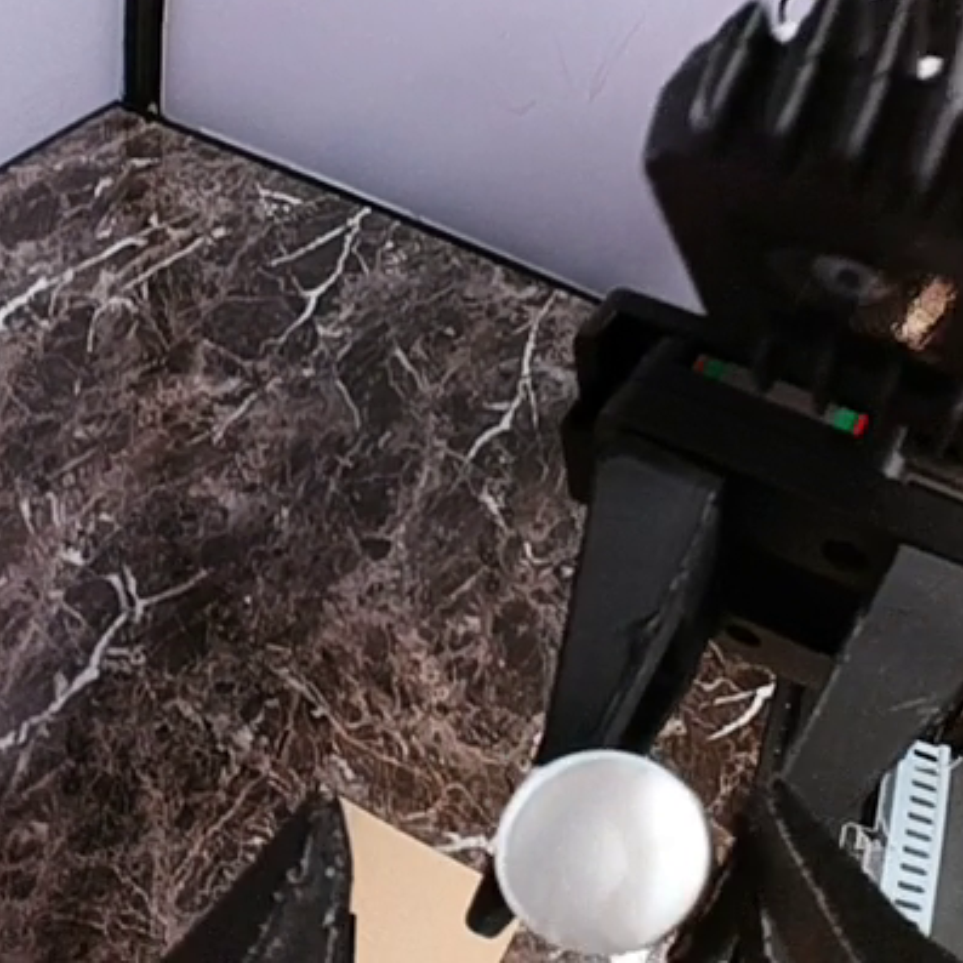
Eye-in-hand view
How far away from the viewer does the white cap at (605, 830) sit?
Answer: Maybe 76 mm.
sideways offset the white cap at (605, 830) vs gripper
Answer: 5 mm right or so.
